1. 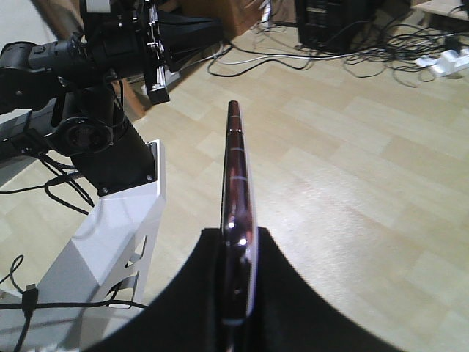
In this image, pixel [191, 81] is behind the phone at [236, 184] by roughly 1.8 m.
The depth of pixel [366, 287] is 1.1 m.
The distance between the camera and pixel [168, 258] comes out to 1.3 m.
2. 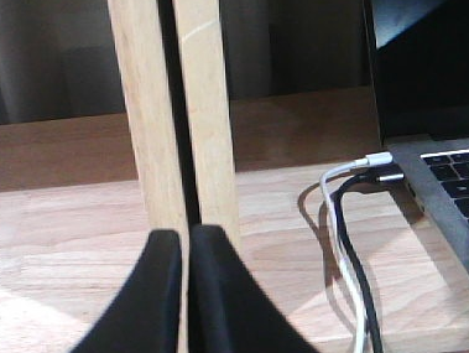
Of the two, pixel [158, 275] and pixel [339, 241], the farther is pixel [339, 241].
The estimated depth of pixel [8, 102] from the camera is 0.6 m.
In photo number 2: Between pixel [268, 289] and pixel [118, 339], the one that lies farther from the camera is pixel [268, 289].
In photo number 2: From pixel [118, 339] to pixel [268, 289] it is 0.3 m.
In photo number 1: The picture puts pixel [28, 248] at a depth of 1.5 m.
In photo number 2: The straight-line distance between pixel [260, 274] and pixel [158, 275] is 0.3 m.
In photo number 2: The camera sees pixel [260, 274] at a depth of 0.4 m.
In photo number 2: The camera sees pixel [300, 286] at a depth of 0.3 m.
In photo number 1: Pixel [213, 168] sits 1.5 m from the camera.
